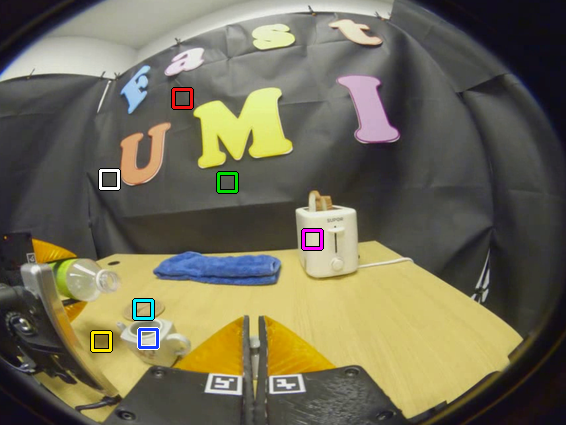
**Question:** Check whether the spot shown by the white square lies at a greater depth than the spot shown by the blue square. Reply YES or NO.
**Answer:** YES.

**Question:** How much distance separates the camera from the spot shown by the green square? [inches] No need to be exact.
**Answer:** 29 inches.

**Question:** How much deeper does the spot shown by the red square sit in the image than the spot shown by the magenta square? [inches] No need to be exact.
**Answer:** 12 inches.

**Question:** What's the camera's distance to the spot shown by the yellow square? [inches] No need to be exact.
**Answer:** 7 inches.

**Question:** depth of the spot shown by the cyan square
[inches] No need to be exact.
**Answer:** 12 inches.

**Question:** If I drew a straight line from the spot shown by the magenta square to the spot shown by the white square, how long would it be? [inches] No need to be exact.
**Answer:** 42 inches.

